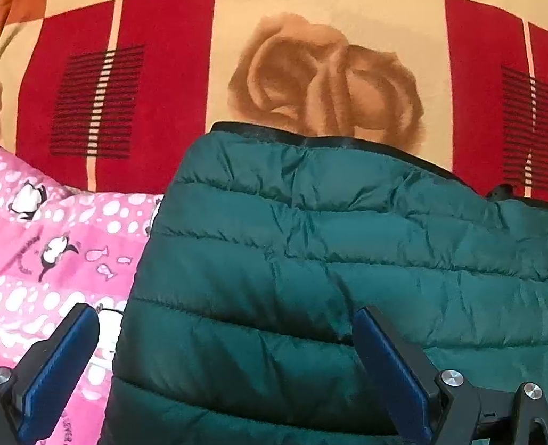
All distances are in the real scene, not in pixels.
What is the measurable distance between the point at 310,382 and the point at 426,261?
85 millimetres

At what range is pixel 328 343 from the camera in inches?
5.29

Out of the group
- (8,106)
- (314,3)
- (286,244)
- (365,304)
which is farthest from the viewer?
(8,106)

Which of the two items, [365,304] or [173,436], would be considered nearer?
[173,436]

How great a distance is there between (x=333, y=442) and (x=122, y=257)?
0.718ft

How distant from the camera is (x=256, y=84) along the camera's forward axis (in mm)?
308

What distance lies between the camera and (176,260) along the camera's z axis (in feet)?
0.52

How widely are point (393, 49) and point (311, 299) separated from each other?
28.1 cm

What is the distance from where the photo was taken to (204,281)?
0.15m

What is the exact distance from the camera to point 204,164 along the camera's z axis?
200 millimetres

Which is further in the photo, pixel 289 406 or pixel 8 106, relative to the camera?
pixel 8 106

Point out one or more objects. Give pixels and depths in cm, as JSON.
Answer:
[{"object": "checked blanket", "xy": [337, 8], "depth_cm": 28.6}]

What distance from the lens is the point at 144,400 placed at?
0.378 ft

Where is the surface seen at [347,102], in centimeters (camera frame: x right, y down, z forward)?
(7.5, -11.7, 30.7)

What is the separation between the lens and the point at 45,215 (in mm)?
277

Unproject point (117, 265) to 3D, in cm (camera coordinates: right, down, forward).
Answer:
(-12.6, 3.5, 24.4)

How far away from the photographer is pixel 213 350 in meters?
0.13

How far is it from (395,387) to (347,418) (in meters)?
0.04
